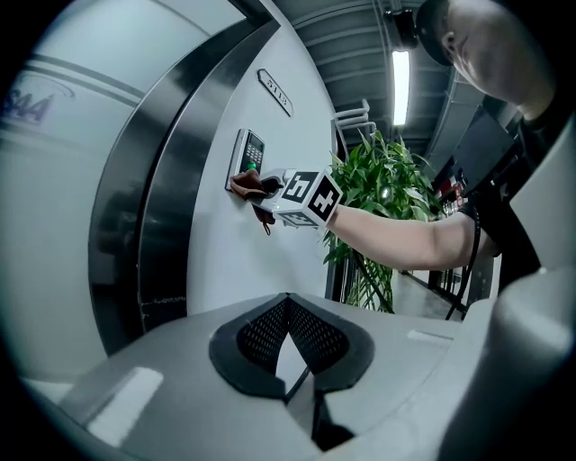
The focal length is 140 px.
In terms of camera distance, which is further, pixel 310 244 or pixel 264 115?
pixel 310 244

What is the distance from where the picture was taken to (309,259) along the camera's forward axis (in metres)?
0.725

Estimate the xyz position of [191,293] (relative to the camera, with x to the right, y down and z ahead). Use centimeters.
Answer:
(-20.1, 13.5, 23.1)

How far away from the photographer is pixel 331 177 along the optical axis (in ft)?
0.594

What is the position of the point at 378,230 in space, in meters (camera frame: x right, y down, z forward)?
(0.171, 0.004, 0.231)

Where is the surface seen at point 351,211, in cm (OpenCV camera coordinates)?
(12.2, -3.5, 24.8)

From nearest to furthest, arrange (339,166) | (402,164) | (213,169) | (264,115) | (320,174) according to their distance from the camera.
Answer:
(320,174) < (213,169) < (264,115) < (402,164) < (339,166)

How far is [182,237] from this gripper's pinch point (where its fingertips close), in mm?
215

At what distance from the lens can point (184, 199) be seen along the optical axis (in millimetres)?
203

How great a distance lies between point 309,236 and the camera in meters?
0.716

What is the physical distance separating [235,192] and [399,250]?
1.105ft

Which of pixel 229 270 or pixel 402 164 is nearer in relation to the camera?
pixel 229 270

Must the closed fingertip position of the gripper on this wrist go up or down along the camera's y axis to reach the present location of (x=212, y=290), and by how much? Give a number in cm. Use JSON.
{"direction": "down", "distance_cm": 8.9}

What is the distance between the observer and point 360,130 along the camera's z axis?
1786mm

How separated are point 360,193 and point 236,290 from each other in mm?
631

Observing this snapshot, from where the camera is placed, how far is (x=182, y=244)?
0.200 meters

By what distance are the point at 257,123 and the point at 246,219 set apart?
0.327m

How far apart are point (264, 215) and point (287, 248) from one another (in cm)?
26.0

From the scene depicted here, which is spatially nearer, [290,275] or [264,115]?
[264,115]

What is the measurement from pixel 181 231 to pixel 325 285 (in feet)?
3.417

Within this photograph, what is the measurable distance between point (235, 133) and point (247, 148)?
6.4 centimetres

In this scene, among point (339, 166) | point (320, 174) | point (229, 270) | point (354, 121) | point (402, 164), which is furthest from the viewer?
point (354, 121)

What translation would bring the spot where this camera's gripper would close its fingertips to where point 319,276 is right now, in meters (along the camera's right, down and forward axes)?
(0.198, 0.267, 0.756)

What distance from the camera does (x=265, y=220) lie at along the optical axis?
0.312 m

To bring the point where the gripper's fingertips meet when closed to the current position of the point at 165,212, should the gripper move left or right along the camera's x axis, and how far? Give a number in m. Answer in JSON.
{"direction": "left", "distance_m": 0.208}

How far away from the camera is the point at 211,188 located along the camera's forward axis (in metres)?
0.277

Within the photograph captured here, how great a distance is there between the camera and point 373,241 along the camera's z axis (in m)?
0.232
